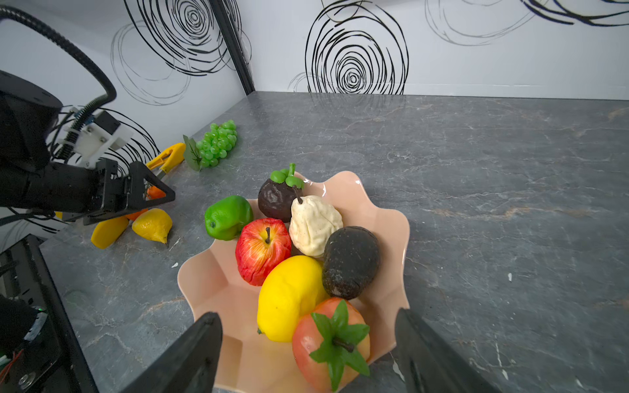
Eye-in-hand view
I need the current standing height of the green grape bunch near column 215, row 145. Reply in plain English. It's 5.3 cm tall.
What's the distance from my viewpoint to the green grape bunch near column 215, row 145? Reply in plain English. Depth: 51.0 cm.
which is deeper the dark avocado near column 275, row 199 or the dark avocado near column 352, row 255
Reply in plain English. The dark avocado near column 275, row 199 sits farther back.
